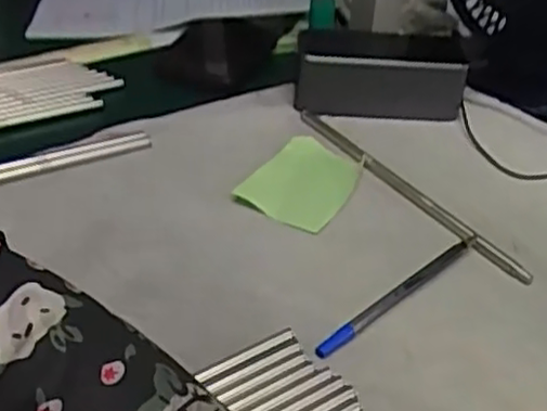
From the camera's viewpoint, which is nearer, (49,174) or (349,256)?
(349,256)

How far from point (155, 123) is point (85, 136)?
0.057 meters

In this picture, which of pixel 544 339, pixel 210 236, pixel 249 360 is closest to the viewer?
pixel 249 360

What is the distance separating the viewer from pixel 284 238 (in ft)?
1.552

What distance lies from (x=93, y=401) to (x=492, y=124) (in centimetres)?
48.5

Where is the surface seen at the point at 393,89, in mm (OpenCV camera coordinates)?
(96, -91, 617)

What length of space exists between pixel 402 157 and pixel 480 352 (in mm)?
240

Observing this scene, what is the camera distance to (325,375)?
0.374 m

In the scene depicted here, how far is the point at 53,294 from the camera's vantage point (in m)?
0.233

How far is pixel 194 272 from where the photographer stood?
0.441 meters

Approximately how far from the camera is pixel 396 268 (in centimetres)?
44.1

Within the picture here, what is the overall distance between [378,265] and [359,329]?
1.97 inches

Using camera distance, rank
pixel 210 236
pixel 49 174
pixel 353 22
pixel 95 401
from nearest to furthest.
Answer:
pixel 95 401
pixel 210 236
pixel 49 174
pixel 353 22

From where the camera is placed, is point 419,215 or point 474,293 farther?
point 419,215

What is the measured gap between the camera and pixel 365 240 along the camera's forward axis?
0.464 meters

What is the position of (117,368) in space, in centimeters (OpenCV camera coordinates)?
(-4.8, 5.0, 22.5)

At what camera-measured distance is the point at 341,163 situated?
55.5 centimetres

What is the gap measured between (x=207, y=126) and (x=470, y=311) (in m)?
0.256

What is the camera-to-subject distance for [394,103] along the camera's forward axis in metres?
0.623

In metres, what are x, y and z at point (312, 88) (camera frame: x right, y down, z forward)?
(0.030, -0.091, 0.606)

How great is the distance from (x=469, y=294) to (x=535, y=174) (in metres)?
0.166

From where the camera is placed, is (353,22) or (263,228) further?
(353,22)

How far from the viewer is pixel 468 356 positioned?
1.311 feet
